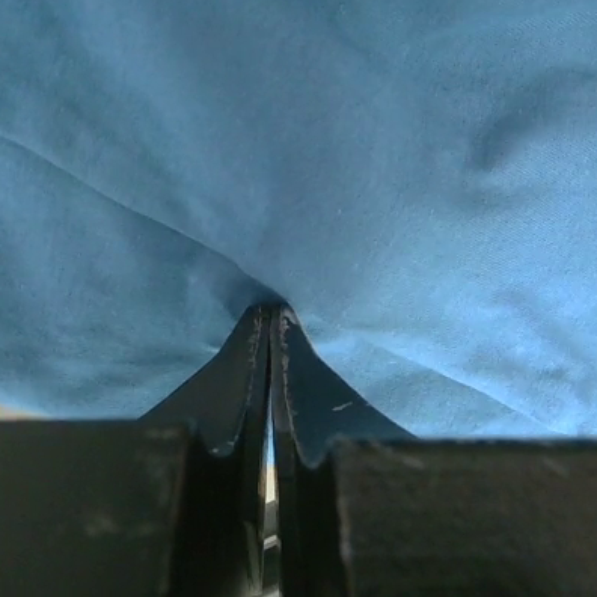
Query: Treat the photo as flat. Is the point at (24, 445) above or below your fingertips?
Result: Below.
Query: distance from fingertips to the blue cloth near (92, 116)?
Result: Roughly 7 cm.
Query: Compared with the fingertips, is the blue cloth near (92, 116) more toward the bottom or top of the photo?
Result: Top.
